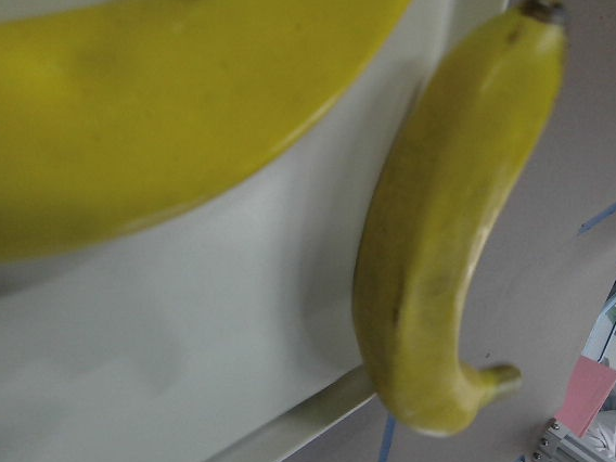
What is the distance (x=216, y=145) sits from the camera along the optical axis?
0.296 ft

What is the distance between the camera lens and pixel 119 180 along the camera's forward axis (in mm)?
84

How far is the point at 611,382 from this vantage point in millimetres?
954

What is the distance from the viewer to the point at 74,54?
0.080 metres

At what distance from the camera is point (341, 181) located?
17.0cm

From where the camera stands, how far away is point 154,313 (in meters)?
0.142

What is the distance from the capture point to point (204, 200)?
9.4cm

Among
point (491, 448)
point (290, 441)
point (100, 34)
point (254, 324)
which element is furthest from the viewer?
point (491, 448)

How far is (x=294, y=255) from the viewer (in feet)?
0.561

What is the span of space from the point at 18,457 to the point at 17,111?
101mm

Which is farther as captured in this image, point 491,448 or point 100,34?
point 491,448

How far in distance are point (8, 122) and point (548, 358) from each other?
0.545 metres

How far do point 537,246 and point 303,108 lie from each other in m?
0.289

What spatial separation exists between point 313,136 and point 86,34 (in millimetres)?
80

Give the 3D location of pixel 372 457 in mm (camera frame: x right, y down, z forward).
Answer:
(39, 138, 303)

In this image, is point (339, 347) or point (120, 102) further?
point (339, 347)

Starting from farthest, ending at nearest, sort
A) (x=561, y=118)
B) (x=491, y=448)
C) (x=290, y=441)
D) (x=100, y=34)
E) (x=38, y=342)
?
(x=491, y=448) > (x=561, y=118) > (x=290, y=441) > (x=38, y=342) > (x=100, y=34)

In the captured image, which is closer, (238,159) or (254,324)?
(238,159)

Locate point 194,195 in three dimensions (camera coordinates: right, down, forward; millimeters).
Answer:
(-20, -6, 92)

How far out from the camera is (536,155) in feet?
0.887

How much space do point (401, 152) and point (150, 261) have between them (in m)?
0.086

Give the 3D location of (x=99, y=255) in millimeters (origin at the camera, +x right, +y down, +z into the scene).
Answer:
(-50, 6, 123)

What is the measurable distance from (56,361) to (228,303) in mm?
50
